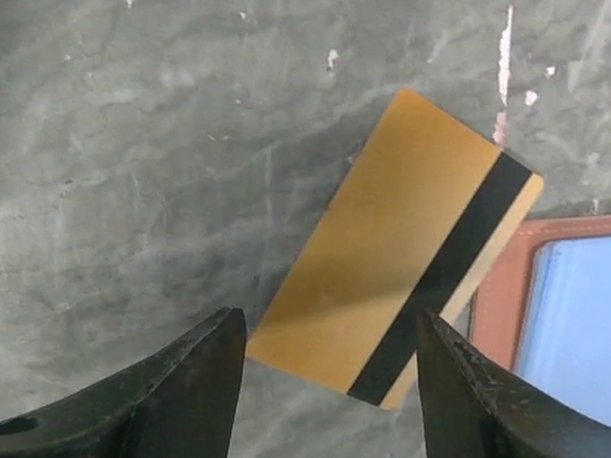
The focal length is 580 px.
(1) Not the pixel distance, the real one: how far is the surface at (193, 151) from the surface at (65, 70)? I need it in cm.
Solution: 3.1
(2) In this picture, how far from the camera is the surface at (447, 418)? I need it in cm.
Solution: 9.6
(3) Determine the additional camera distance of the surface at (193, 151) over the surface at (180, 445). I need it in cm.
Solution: 4.7
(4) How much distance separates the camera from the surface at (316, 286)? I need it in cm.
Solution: 16.2
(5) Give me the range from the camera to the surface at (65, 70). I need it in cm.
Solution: 12.9
